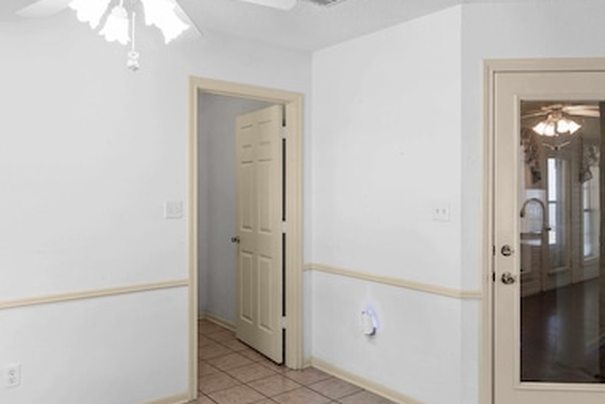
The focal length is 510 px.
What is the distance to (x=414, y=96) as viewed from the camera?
10.6 ft

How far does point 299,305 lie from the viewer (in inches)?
155

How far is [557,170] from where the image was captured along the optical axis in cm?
295

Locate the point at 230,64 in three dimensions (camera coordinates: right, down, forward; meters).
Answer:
(-0.50, -0.94, 3.51)

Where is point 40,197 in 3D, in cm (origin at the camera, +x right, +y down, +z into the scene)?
(-144, -2, 276)

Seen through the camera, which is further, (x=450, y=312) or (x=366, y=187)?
(x=366, y=187)

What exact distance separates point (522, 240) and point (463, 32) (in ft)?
4.06

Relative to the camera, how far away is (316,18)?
3.20 metres

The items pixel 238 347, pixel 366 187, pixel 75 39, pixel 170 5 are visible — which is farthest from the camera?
pixel 238 347

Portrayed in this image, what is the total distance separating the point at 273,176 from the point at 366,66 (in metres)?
1.10

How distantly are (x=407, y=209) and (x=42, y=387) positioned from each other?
93.9 inches

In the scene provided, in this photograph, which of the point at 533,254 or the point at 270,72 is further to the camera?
the point at 270,72

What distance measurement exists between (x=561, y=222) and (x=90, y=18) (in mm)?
2645

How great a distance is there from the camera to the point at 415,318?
323 centimetres

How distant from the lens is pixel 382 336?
3453 millimetres

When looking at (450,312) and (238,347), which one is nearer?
(450,312)

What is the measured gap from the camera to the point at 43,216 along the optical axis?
277cm

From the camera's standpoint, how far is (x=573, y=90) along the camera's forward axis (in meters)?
2.90

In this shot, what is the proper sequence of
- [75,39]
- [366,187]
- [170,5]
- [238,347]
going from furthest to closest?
1. [238,347]
2. [366,187]
3. [75,39]
4. [170,5]

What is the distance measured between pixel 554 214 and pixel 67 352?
2.90 m

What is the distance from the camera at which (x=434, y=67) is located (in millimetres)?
3110

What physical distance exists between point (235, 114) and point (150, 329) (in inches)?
96.6

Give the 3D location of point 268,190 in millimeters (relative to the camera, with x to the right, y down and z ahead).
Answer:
(-273, -87, 4092)
